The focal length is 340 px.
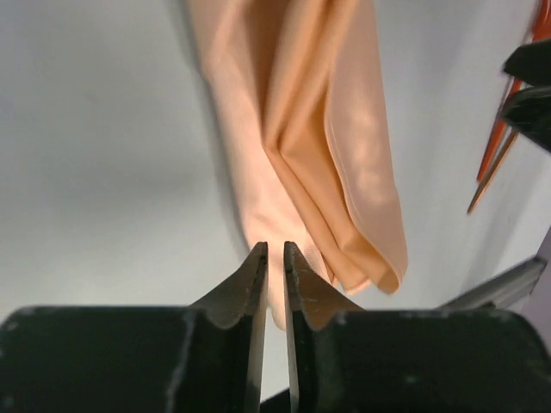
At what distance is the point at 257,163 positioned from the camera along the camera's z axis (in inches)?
6.54

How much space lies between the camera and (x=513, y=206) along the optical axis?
1.395ft

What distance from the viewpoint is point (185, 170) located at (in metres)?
0.16

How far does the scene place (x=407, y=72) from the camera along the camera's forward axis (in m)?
0.22

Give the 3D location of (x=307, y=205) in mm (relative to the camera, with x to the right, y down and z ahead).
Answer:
(19, 0, 191)

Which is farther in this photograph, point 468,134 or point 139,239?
point 468,134

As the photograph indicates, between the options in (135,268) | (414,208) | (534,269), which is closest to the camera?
(135,268)

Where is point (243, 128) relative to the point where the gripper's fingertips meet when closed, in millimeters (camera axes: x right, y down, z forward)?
(-12, -53, 6)

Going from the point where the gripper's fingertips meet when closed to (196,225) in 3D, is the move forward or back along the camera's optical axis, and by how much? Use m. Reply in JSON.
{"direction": "forward", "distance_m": 0.024}

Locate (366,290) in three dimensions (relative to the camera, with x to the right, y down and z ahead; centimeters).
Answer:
(8.3, 7.7, 29.9)

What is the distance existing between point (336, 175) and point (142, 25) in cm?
11.6

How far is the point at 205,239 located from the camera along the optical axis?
180 mm

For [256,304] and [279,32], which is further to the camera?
[279,32]

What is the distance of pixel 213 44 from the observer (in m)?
0.13

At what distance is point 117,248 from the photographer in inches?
6.06

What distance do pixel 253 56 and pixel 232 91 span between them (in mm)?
18

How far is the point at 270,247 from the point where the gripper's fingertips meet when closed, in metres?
0.04

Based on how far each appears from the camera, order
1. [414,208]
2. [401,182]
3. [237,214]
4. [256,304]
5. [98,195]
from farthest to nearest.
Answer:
[414,208]
[401,182]
[237,214]
[98,195]
[256,304]

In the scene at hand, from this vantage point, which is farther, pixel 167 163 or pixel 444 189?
pixel 444 189

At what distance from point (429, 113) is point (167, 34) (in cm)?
19.5

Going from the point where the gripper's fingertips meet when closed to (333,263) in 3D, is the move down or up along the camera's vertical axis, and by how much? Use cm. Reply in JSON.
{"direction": "down", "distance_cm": 2.2}

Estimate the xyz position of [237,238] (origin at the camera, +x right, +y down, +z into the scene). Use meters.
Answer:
(-0.021, 0.020, 0.192)

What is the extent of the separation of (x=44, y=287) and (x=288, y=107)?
134mm

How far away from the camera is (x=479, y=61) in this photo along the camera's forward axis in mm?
254

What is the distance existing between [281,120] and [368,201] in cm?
8.3

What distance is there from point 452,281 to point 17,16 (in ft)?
1.51

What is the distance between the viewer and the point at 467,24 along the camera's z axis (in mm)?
229
